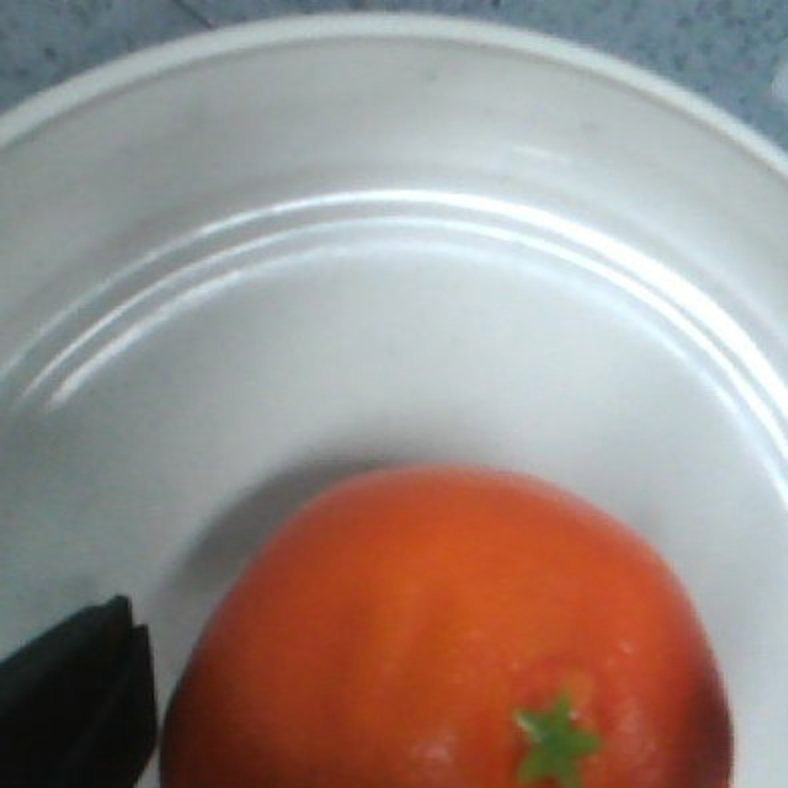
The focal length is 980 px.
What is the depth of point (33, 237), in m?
0.136
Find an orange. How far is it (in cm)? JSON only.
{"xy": [447, 745], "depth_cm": 10.0}
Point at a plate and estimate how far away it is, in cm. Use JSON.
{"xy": [265, 261], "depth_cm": 16.0}
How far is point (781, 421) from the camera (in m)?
0.178
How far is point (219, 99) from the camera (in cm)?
14.1
